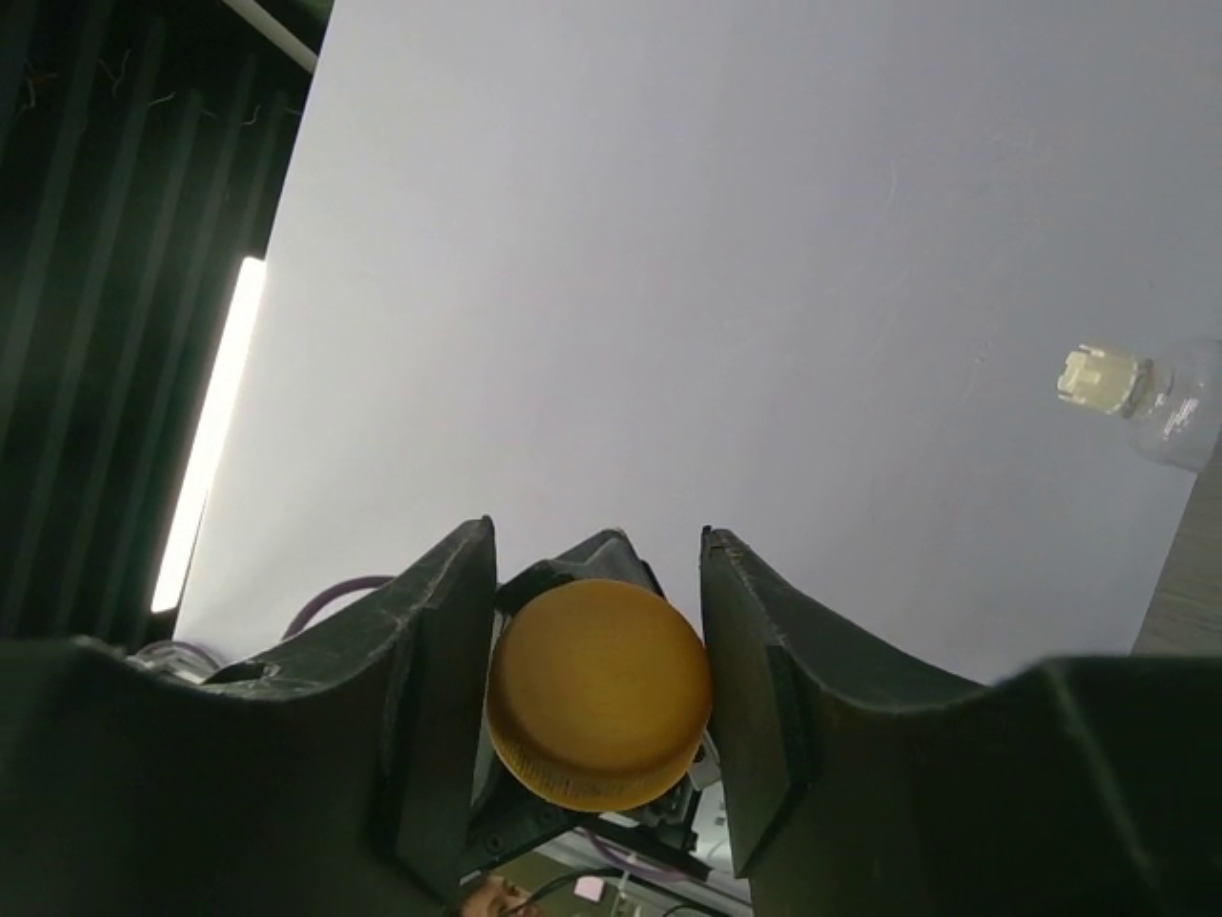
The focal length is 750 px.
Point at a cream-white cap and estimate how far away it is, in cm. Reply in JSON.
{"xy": [1100, 377], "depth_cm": 38.7}
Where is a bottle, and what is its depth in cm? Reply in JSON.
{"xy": [1169, 396], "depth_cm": 37.6}
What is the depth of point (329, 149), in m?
0.833
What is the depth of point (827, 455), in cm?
72.5
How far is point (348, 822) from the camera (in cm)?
6.8
